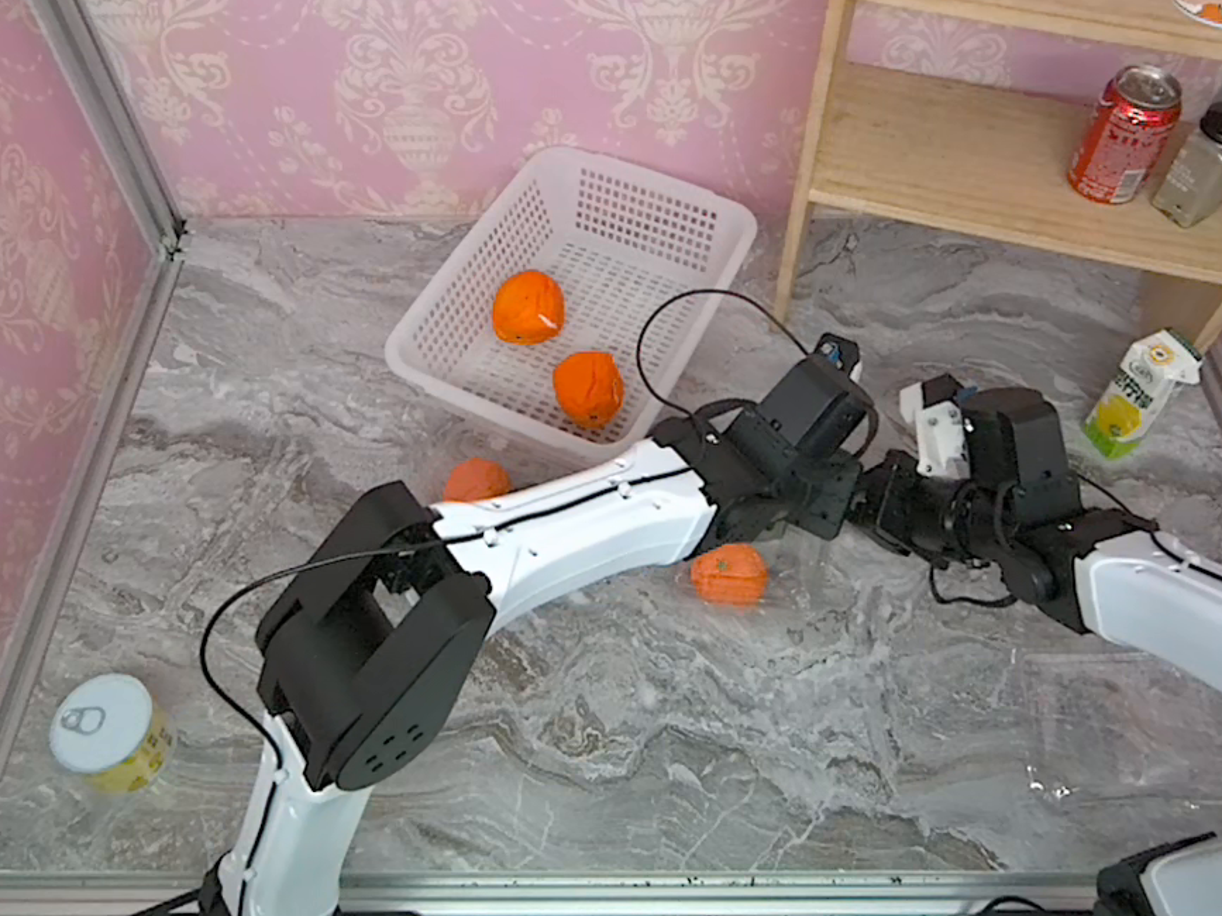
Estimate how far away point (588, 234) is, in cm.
118.8
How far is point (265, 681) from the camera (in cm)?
53.9
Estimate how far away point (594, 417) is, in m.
1.009
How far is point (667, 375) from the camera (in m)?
0.962
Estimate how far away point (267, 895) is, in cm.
60.4
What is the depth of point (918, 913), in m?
0.787
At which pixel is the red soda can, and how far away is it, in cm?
(1116, 154), 89.8 cm
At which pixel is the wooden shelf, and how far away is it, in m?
(973, 157), 0.994 m
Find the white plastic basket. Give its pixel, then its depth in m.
(639, 255), 1.186 m
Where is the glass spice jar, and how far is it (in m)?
(1200, 179), 0.890 m
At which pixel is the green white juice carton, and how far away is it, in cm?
(1118, 424), 98.9 cm
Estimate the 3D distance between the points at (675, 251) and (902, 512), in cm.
44.2
